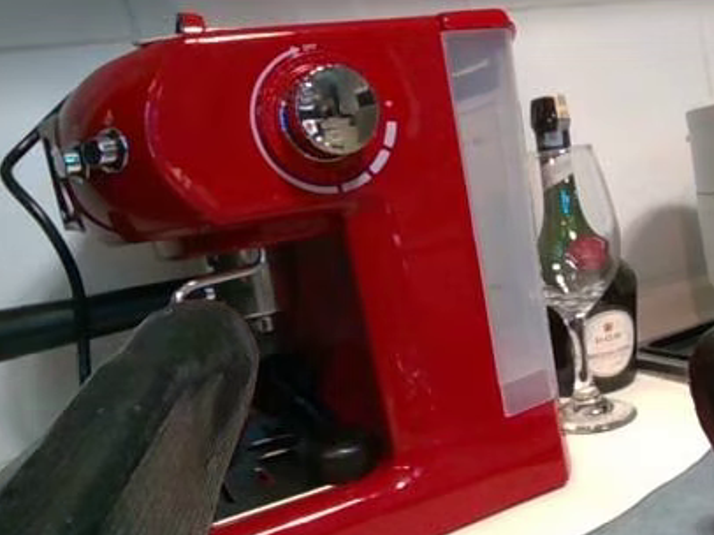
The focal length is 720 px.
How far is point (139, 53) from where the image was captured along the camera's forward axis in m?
0.359

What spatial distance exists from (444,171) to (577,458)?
217 millimetres

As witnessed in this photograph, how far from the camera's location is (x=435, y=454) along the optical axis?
39.6 cm

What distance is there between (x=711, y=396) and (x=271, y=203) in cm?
28.7

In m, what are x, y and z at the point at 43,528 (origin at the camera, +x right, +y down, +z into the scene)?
(-0.025, 0.021, 0.058)

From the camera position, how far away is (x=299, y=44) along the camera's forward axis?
362mm

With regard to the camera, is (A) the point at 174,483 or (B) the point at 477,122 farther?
(B) the point at 477,122

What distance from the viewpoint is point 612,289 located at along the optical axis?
56.6cm

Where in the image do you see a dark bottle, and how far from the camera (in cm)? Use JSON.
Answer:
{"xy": [565, 226], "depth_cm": 55.8}

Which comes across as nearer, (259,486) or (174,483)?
(174,483)

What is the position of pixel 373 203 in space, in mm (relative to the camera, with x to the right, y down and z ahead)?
(9, -34, 379)

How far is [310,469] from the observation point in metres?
0.401

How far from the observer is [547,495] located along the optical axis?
42.0 cm

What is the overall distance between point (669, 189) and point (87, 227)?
59.9cm

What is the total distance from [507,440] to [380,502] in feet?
0.272

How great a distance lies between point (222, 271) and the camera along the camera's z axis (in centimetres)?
39.2

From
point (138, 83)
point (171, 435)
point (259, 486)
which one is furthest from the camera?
point (259, 486)

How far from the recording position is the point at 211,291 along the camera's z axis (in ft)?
1.406

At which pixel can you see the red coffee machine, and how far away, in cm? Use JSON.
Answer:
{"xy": [347, 250], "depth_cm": 38.3}
